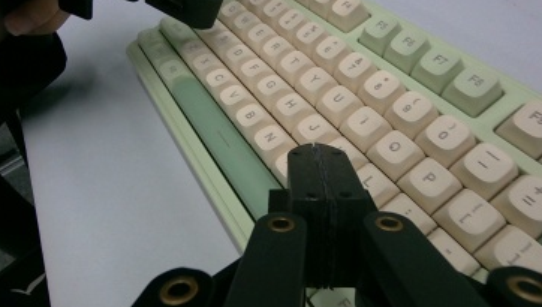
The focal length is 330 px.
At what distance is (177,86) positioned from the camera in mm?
197

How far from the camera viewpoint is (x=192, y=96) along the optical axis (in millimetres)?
188

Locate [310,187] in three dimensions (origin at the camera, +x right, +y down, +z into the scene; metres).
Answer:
(0.009, 0.008, 0.076)

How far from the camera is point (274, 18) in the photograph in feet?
0.667

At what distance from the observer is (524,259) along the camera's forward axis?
102 millimetres

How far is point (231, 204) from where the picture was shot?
149mm

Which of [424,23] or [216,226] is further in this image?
[424,23]

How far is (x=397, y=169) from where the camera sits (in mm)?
132

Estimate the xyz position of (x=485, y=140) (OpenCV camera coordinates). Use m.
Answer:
(0.089, -0.006, 0.129)

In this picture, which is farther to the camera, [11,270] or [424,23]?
[11,270]

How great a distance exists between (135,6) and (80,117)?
5.52 inches

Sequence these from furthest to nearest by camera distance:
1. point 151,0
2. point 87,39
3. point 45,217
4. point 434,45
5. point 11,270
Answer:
point 11,270, point 87,39, point 45,217, point 151,0, point 434,45

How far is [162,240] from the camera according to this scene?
173mm

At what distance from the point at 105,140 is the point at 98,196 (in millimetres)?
45

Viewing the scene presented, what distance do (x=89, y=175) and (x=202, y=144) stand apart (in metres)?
0.090

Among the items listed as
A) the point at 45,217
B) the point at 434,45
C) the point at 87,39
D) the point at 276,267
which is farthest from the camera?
the point at 87,39

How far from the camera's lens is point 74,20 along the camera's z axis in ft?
1.093

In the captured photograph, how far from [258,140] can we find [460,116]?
0.092 m

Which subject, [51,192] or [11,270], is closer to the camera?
[51,192]

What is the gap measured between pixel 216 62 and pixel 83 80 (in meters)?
0.141

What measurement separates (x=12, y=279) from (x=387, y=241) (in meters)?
0.496

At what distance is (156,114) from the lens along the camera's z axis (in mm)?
228

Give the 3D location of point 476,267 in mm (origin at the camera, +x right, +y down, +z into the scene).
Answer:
(70, 39, 107)
